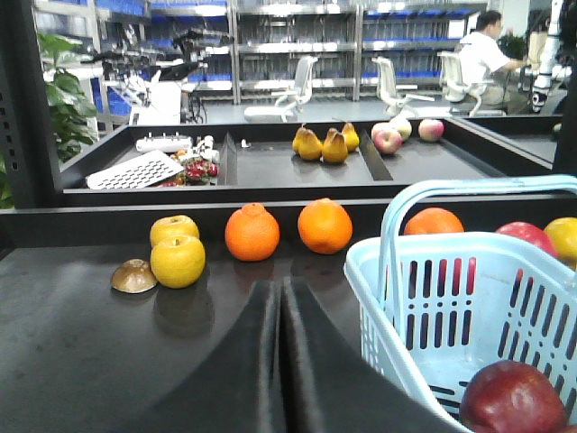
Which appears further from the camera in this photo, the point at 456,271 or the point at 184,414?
the point at 456,271

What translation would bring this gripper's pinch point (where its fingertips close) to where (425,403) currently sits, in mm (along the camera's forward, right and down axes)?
(153, 89, 95)

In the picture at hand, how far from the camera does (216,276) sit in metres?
0.704

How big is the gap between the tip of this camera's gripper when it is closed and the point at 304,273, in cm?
60.0

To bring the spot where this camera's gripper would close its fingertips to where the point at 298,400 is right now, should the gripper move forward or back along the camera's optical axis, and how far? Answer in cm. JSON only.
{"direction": "back", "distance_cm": 5.1}

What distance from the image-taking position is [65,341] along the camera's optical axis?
556mm

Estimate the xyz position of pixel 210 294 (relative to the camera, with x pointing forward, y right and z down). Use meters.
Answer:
(0.656, -0.099, 0.142)

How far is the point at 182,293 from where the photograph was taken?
0.657 m

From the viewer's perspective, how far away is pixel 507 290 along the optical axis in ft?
1.554

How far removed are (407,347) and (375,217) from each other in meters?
0.347

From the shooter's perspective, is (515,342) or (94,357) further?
(94,357)

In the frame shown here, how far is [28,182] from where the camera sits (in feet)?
2.636

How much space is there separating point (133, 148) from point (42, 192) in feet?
2.164

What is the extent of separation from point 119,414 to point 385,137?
110.0cm

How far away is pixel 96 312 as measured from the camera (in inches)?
24.21

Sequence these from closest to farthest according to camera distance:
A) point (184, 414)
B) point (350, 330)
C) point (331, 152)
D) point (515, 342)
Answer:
point (184, 414)
point (515, 342)
point (350, 330)
point (331, 152)

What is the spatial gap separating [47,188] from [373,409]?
89.7 centimetres

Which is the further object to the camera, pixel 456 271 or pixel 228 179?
pixel 228 179

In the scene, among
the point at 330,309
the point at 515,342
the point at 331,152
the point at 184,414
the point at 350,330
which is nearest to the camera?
the point at 184,414

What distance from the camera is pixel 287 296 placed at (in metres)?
0.105

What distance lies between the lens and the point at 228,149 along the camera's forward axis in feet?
4.318

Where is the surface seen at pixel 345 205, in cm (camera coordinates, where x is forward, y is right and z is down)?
(81.3, 12.3, 1.3)

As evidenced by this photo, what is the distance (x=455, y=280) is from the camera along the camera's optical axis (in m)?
0.491

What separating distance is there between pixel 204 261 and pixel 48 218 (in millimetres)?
321

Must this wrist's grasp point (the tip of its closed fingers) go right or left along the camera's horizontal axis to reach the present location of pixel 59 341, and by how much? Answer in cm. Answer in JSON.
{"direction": "left", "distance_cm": 27.0}

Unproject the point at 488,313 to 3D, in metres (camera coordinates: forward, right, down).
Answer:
(0.491, 0.229, 0.126)

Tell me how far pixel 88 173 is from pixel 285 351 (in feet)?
3.893
